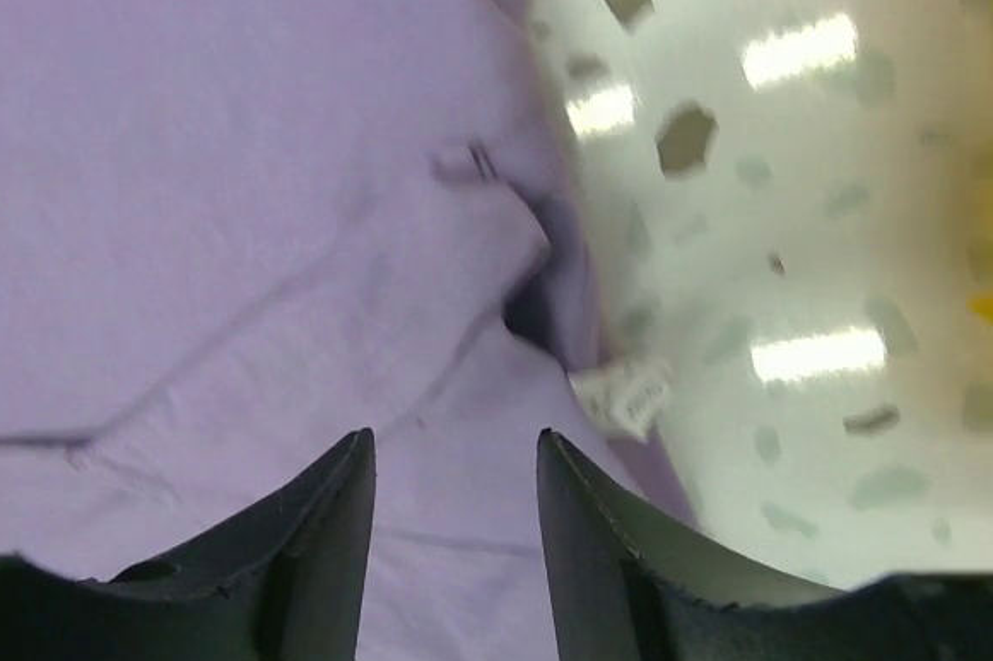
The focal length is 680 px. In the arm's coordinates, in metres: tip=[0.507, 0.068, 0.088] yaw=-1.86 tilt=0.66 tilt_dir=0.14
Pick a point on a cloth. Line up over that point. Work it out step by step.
Cloth: at (235, 198)
Going straight down, the gripper lands at: (516, 369)
Offset right in the picture ~ -0.100 m
Offset up in the picture ~ 0.048 m
Picture right, in the arm's axes = (cos(yaw), sin(yaw)) = (cos(-1.86), sin(-1.86)) = (-0.285, -0.958)
Picture up, in the arm's axes = (-sin(yaw), cos(yaw)) = (0.958, -0.285)
Move = offset right * picture right + offset up * picture up = -0.100 * (-0.285, -0.958) + 0.048 * (0.958, -0.285) = (0.074, 0.082) m
New position = tip + move = (0.507, 0.068) + (0.074, 0.082) = (0.581, 0.150) m
Length of the move = sqrt(0.074**2 + 0.082**2) = 0.110 m
Lined up to begin with (within 0.02 m)? 0.110 >= 0.02, so no
